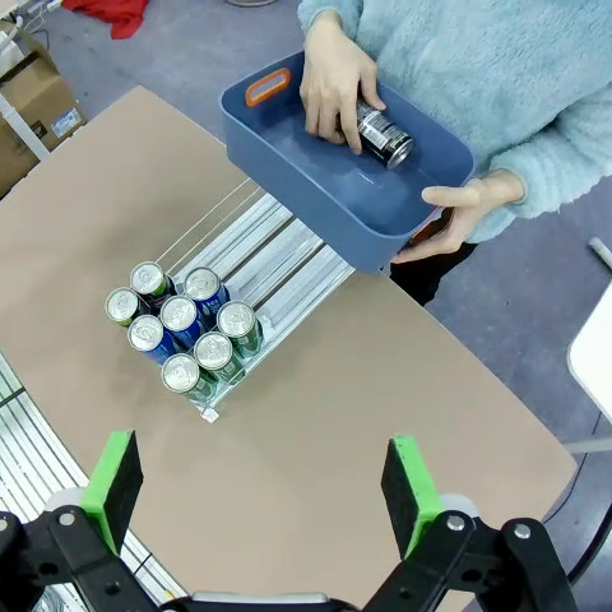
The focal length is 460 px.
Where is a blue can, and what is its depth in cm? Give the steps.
Pixel: (148, 337)
Opposite edges: (141, 351), (164, 328)
Size in the image = sqrt((164 - 141)**2 + (351 - 328)**2) = 33 px
Actual size ~ 4.4 cm
Distance from the camera = focal length * actual size / size in the image = 460 * 4.4 / 33 = 61.3 cm
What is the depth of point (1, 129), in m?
1.681
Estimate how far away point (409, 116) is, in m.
0.525
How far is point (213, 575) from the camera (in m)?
0.647
